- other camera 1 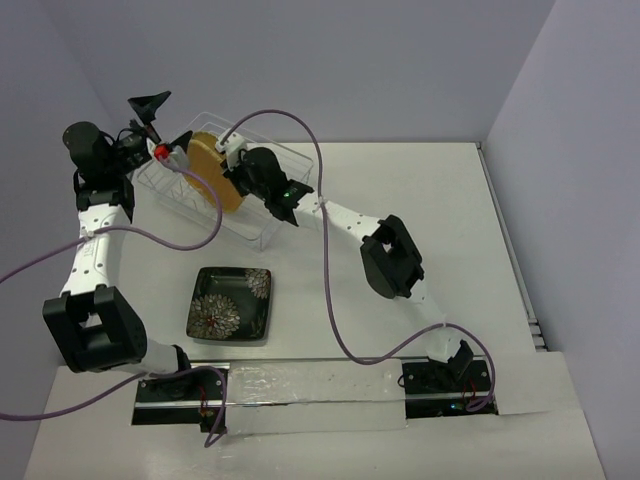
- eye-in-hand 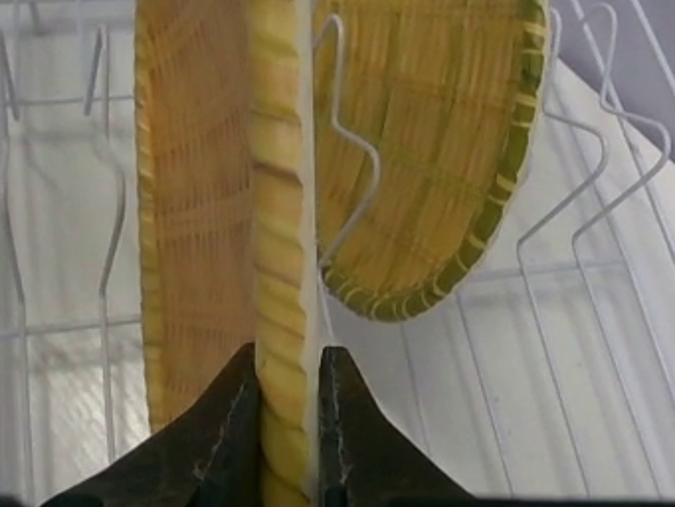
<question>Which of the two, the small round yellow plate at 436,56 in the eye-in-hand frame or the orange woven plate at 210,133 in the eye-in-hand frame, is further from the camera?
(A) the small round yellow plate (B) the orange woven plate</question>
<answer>(A) the small round yellow plate</answer>
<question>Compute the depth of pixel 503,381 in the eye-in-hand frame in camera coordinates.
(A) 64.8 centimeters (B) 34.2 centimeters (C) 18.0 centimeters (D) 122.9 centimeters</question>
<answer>(B) 34.2 centimeters</answer>
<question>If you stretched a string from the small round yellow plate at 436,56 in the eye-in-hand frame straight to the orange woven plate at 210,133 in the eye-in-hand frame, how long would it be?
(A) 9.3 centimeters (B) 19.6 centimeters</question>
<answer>(A) 9.3 centimeters</answer>
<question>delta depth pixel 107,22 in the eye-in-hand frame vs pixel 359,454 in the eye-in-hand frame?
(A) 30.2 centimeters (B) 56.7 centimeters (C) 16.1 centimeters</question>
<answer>(A) 30.2 centimeters</answer>
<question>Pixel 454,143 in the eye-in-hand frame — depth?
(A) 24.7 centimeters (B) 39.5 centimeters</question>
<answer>(A) 24.7 centimeters</answer>
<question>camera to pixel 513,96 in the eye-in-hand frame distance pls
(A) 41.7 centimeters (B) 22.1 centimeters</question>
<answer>(B) 22.1 centimeters</answer>
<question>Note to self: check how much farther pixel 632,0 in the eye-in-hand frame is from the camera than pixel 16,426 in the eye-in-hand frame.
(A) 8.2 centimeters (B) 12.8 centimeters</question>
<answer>(A) 8.2 centimeters</answer>
